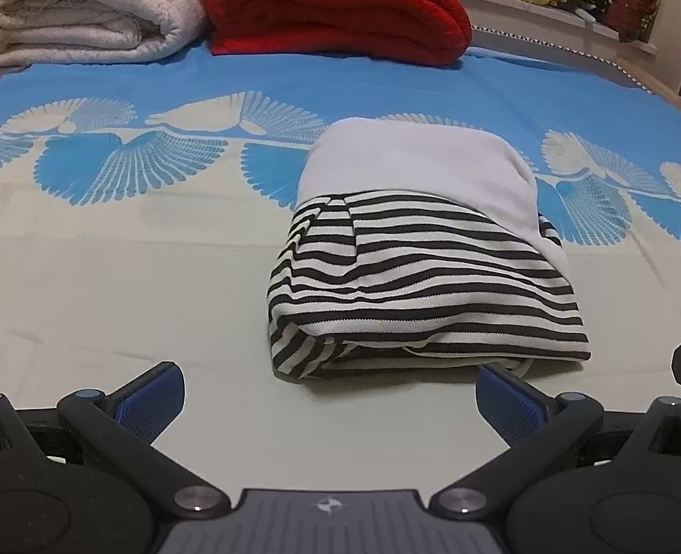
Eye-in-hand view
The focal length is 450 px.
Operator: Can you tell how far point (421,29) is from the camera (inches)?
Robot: 32.6 in
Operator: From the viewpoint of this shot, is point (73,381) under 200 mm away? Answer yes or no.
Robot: no
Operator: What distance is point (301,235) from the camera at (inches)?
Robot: 13.2 in
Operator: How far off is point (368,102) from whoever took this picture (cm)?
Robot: 70.5 cm
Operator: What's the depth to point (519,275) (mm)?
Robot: 344 mm
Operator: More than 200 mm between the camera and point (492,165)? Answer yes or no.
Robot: yes
